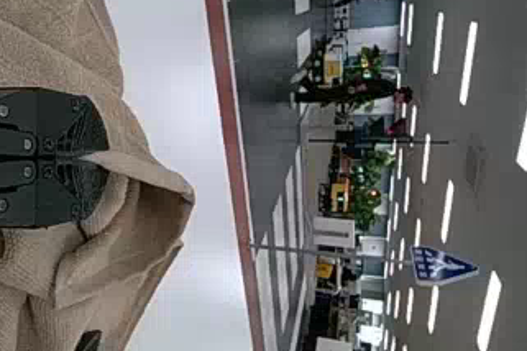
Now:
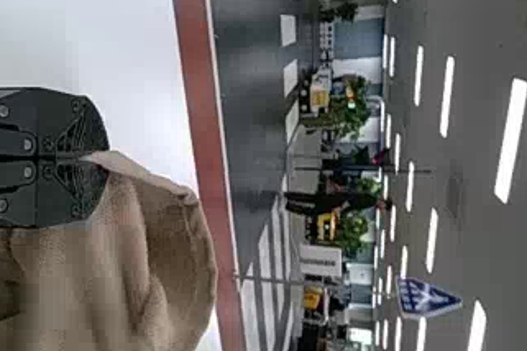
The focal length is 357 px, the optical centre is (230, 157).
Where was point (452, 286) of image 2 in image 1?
[467, 256]
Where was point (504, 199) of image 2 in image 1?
[526, 167]
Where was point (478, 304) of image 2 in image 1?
[493, 273]
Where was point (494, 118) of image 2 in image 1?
[519, 85]
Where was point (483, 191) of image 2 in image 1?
[504, 158]
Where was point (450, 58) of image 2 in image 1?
[473, 23]
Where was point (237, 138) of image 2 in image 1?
[251, 108]
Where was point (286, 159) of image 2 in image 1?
[300, 131]
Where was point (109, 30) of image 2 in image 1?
out of view
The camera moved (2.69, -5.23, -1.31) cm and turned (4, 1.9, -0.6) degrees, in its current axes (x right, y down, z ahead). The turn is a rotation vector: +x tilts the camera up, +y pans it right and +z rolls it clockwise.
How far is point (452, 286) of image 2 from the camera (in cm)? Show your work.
Same point in image 1: (467, 256)
Lens distortion: small
Without the rotation = (467, 256) rotated by (-4, -1.9, 0.6) degrees = (454, 283)
Disparity in y = 283 - 286 = -3 px, too small to triangulate
Depth by eye ≈ 548.9 cm
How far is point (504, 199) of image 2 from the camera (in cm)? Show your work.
Same point in image 1: (526, 167)
Lens distortion: small
Without the rotation = (526, 167) rotated by (-4, -1.9, 0.6) degrees = (508, 194)
Disparity in y = 194 - 199 = -5 px, too small to triangulate
Depth by eye ≈ 370.8 cm
